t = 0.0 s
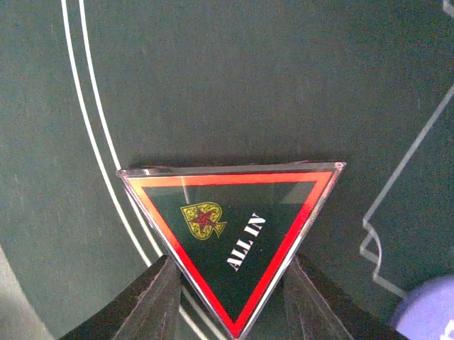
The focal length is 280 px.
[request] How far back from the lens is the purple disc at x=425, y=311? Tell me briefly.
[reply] 4 in, roughly.
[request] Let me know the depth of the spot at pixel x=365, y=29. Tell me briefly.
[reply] Maybe 3 in.
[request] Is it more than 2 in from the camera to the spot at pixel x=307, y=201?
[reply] yes
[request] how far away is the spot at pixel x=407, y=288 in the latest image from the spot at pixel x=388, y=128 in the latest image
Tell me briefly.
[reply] Somewhere around 2 in.
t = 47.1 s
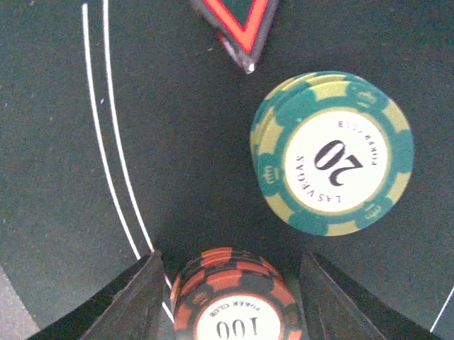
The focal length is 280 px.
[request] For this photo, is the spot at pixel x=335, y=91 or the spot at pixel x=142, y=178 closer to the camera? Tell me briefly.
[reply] The spot at pixel x=335, y=91 is nearer.
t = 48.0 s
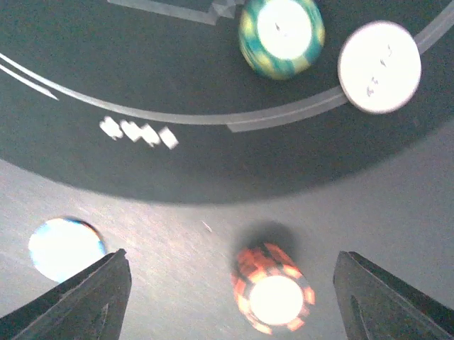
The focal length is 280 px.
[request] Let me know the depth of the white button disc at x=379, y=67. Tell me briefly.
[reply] 6 in from the camera.
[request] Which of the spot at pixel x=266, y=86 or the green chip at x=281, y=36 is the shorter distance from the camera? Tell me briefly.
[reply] the green chip at x=281, y=36
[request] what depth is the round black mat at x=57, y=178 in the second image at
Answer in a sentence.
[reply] The camera is 4 in from the round black mat at x=57, y=178 in the second image.
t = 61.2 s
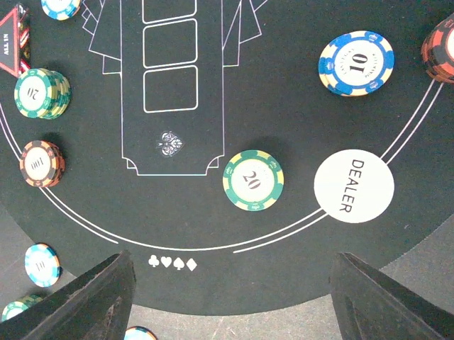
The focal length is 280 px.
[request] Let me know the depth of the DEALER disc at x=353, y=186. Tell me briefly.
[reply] Close to 7 in.
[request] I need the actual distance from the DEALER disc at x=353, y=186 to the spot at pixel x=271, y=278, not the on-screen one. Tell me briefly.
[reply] Around 3 in, point to point.
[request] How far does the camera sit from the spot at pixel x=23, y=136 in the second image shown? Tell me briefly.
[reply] The depth is 3 in.
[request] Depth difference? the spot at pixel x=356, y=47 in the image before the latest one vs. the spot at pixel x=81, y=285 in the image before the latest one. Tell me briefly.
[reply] Close to 3 in.
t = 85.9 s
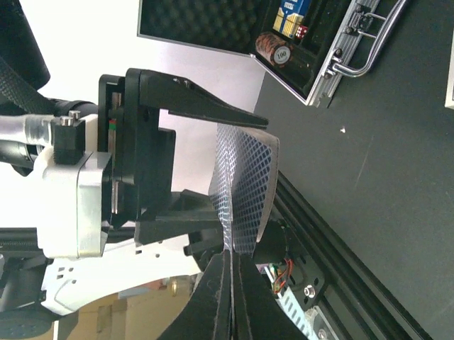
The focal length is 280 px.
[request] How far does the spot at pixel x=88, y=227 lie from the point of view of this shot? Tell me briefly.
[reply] Somewhere near 5 in.
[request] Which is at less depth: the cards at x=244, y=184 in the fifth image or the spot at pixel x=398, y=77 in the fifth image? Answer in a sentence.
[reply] The cards at x=244, y=184 in the fifth image is the nearer one.
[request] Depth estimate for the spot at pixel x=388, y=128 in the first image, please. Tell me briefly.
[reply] About 3 in.
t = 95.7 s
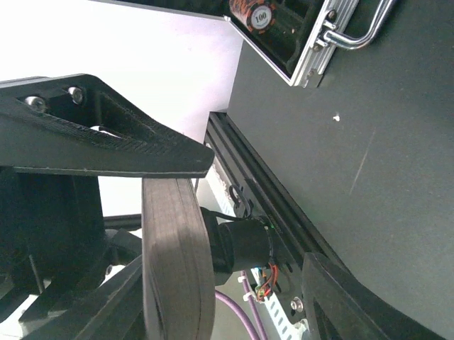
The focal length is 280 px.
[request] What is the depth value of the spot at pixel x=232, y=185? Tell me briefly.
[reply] That's 18 in.
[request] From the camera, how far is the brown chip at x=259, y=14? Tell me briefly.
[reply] I'd estimate 13 in.
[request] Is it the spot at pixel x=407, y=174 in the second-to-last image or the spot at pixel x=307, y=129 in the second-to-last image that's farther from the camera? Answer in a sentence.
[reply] I'd go with the spot at pixel x=307, y=129 in the second-to-last image.
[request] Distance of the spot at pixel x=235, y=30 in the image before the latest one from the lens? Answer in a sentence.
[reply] The spot at pixel x=235, y=30 in the image before the latest one sits about 19 in away.
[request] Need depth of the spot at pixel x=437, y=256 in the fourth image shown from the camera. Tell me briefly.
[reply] Looks like 7 in.
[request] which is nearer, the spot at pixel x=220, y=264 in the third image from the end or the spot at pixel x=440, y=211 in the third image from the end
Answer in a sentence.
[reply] The closer one is the spot at pixel x=440, y=211 in the third image from the end.
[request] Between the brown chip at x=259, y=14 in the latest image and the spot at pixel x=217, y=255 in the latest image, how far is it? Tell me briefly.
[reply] About 12 in.
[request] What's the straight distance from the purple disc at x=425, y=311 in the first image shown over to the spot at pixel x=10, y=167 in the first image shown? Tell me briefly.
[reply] Estimated: 6 in.
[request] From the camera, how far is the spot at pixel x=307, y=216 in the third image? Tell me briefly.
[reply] That's 7 in.
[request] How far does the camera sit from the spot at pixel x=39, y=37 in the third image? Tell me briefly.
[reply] Roughly 6 in from the viewpoint.
